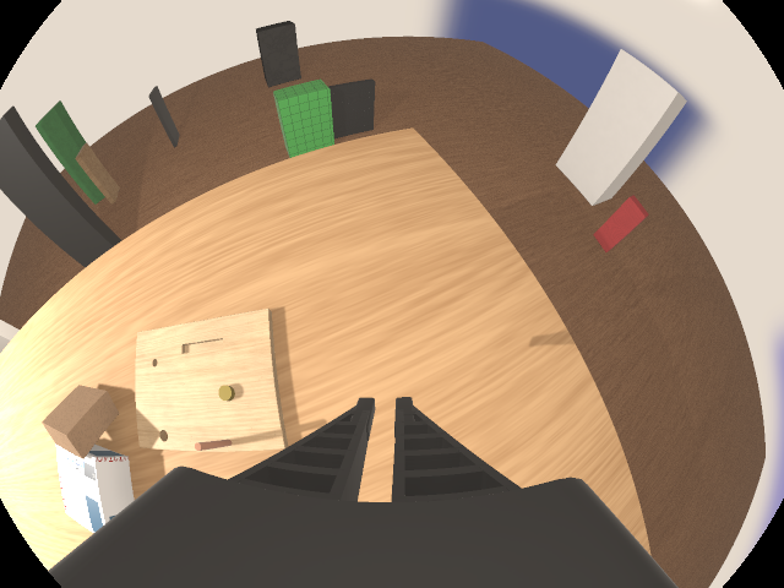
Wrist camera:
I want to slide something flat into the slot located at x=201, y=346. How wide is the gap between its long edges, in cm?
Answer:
1.0cm
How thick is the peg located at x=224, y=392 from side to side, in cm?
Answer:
1.5cm
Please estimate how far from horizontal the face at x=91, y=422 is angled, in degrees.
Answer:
90 deg
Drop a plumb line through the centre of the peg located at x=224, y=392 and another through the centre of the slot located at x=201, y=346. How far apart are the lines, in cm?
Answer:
5.9cm
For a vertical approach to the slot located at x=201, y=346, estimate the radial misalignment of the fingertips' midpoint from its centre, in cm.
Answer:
18.9cm
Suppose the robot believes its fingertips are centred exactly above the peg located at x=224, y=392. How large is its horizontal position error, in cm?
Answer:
14.4cm
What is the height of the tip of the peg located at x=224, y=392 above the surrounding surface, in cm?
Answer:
0.7cm
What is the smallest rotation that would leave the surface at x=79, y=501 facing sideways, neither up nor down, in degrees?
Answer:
90 deg
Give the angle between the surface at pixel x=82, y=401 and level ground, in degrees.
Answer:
47 deg
